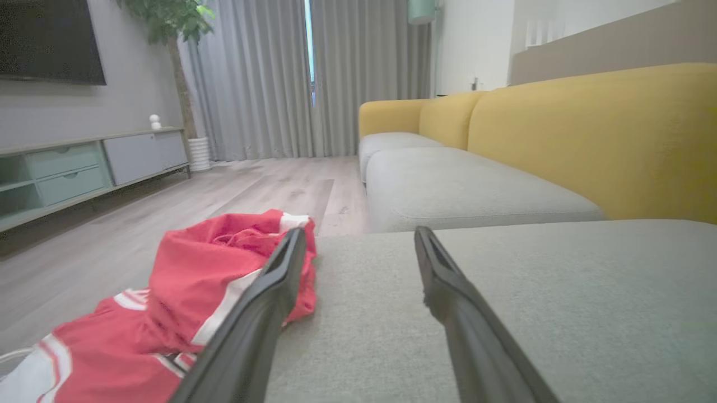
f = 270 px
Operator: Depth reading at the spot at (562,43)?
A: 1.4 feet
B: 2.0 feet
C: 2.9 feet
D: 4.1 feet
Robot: D
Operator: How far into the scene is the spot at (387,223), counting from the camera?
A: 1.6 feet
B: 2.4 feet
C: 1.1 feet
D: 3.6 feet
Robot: B
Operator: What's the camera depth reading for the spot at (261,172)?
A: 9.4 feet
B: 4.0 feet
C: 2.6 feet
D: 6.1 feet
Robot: A
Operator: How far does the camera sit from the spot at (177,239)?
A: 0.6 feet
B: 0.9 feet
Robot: B
